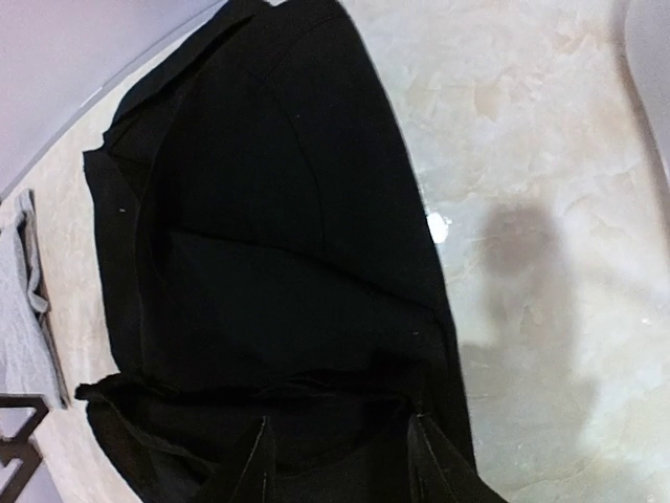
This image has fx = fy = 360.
**Depth of the surface at x=452, y=48 from the viewer?**
Around 168 mm.

**What's the z-distance of the surface at x=551, y=45 from the camera?**
Around 148 mm.

**Is the distance from the camera to the surface at x=503, y=250 smaller than the distance from the camera to the surface at x=146, y=481? Reply YES or NO.**
YES.

**Distance between the surface at x=503, y=250 and the surface at x=138, y=453 please**
Around 280 mm.

